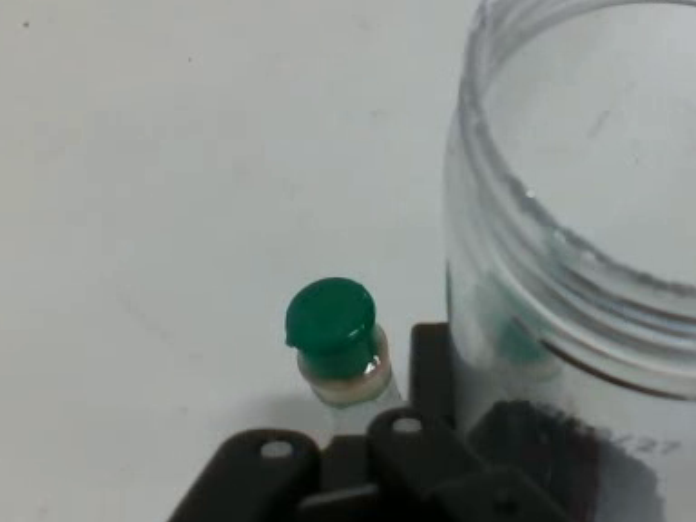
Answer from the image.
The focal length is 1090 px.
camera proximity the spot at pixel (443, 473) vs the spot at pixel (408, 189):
the spot at pixel (443, 473)
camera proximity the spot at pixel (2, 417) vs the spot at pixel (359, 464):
the spot at pixel (359, 464)
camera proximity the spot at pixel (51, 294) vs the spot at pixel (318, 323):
the spot at pixel (318, 323)
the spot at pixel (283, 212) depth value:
603 mm
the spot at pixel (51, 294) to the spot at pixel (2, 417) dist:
74 mm
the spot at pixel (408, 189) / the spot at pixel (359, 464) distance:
452 mm
